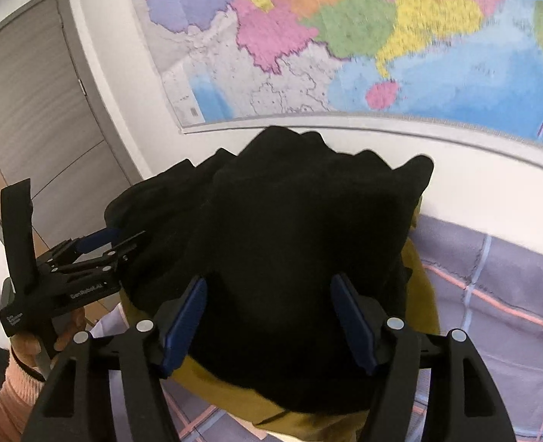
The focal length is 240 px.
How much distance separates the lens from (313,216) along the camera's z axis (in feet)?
0.400

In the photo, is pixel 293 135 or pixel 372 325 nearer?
pixel 372 325

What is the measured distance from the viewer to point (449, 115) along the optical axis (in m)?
0.139

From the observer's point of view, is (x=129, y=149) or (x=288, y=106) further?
(x=129, y=149)

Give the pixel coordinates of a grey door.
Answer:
(37, 116)

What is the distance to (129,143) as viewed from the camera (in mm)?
988

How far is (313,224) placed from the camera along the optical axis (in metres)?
0.120

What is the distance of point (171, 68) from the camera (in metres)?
0.378

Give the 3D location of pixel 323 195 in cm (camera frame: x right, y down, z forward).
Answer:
(2.8, -1.4, 12.6)

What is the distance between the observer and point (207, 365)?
108mm

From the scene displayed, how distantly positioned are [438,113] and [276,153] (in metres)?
0.148

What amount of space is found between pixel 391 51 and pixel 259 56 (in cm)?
16.3

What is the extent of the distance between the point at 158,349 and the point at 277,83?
0.284 metres

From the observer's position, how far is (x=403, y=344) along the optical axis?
0.059m

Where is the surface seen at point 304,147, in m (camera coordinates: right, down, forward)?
(0.030, -0.067, 0.207)

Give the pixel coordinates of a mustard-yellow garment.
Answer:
(305,422)

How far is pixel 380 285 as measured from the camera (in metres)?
0.106

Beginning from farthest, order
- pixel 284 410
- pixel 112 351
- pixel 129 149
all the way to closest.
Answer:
pixel 129 149 > pixel 284 410 > pixel 112 351

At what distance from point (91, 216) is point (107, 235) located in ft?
3.285
